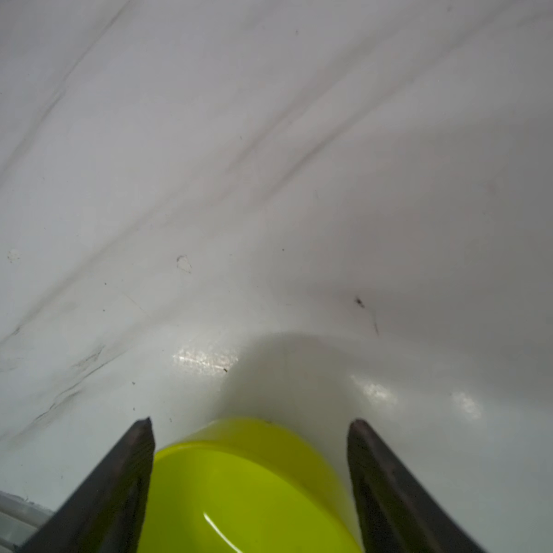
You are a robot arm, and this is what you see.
Would the bowl at x=247, y=489 remain out ahead of the end effector after it moves 1.9 cm forward?

yes

How far does the bowl at x=247, y=489 sit to either side of the jaws? Report lengths in centimetres. Number only. Use signs: + is left.

0.1

